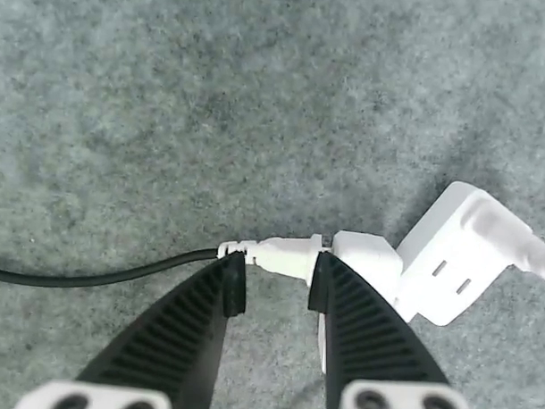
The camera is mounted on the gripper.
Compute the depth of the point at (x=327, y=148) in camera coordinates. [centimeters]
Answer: 15.6 cm.
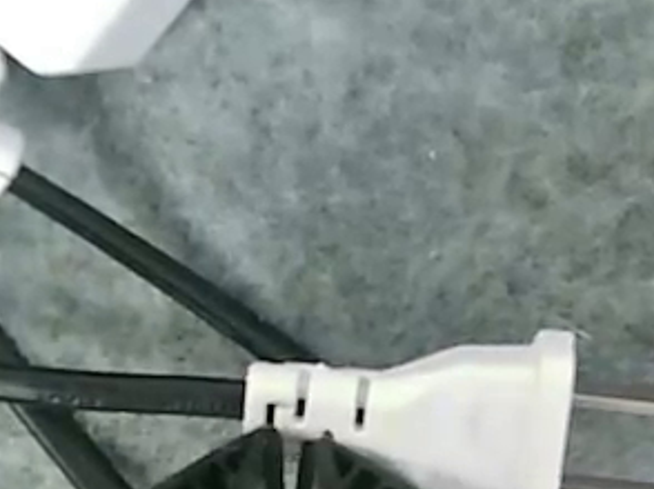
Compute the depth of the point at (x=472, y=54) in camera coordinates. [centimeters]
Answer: 12.0 cm.
